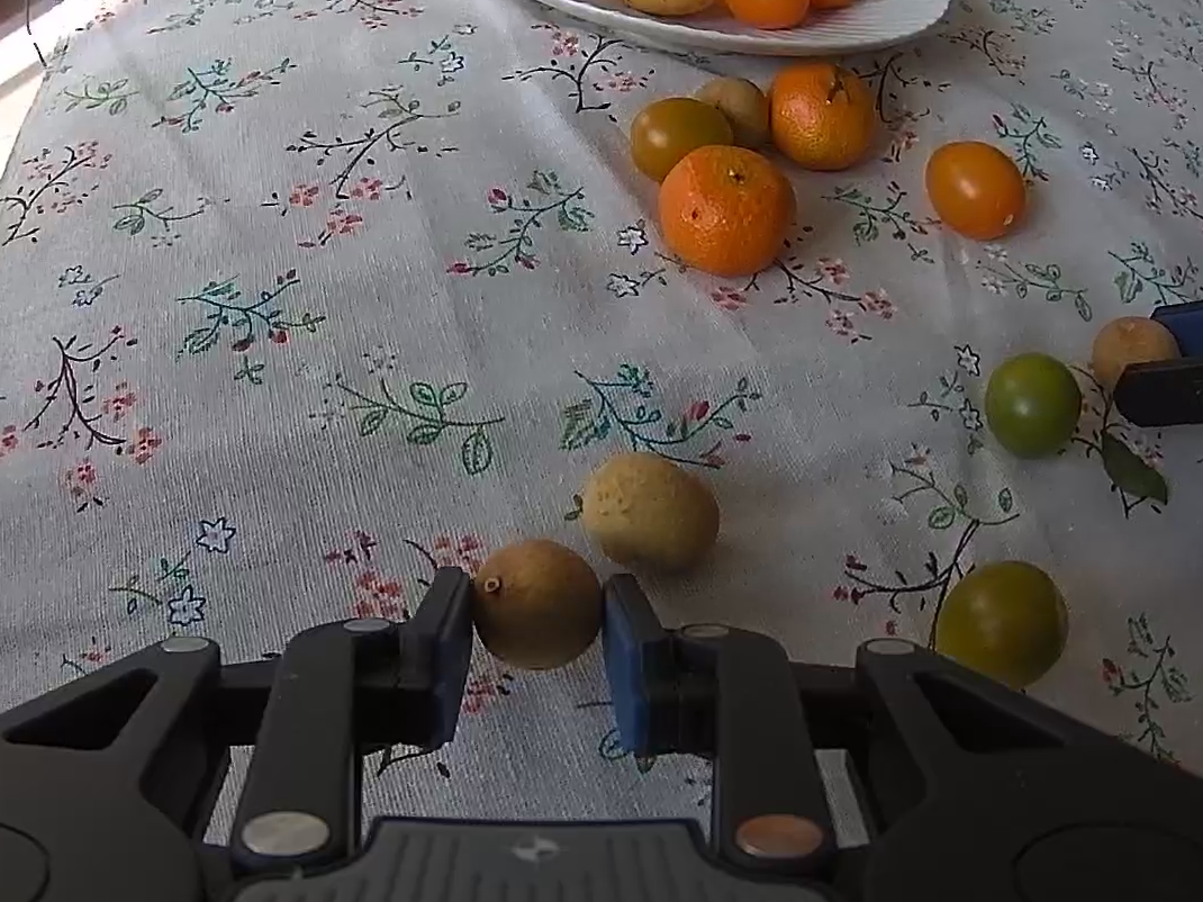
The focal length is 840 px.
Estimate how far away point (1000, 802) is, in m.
0.058
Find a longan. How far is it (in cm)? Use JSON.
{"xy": [535, 603], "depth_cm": 13.5}
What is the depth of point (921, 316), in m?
0.215
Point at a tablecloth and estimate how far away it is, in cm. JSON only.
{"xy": [336, 260], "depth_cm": 22.2}
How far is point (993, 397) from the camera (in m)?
0.187
